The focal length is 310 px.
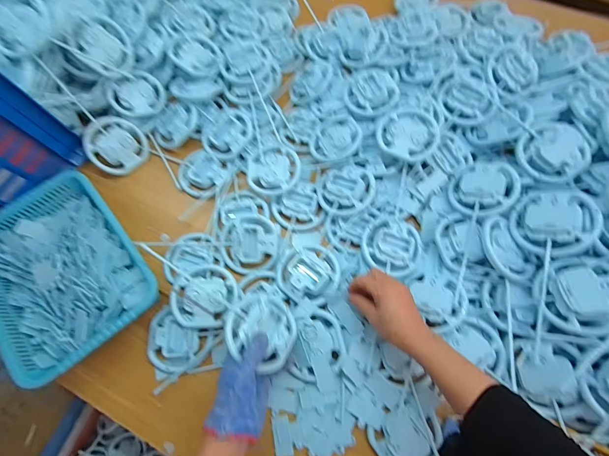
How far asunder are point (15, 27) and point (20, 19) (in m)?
0.016

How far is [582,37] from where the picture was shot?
0.740 m

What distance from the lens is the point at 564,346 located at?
17.28 inches

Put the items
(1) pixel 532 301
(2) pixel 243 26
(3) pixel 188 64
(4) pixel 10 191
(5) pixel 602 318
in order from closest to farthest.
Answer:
(5) pixel 602 318 → (1) pixel 532 301 → (4) pixel 10 191 → (3) pixel 188 64 → (2) pixel 243 26

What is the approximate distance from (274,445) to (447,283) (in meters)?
0.362

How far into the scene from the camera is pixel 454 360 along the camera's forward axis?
14.30 inches

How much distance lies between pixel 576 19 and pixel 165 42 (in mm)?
1028

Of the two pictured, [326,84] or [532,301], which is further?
[326,84]

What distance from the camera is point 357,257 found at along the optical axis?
53.8 centimetres

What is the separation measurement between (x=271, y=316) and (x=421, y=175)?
370mm

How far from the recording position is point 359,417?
0.459 metres

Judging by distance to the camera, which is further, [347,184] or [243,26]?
[243,26]

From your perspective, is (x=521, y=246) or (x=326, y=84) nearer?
(x=521, y=246)

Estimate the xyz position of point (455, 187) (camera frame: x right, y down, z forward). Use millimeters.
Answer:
(268, -71, 550)

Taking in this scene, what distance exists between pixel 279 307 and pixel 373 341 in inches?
6.20

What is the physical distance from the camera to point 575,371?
0.416m

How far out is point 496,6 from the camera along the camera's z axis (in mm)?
779

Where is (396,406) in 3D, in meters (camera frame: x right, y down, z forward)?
(0.134, 0.260, 0.453)

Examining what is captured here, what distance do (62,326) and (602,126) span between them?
0.937 metres

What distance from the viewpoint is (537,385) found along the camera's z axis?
0.429 metres

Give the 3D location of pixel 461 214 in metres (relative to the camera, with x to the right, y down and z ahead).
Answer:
(0.273, -0.024, 0.541)

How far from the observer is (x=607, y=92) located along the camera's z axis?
577 millimetres

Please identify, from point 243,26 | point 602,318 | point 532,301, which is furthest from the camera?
point 243,26
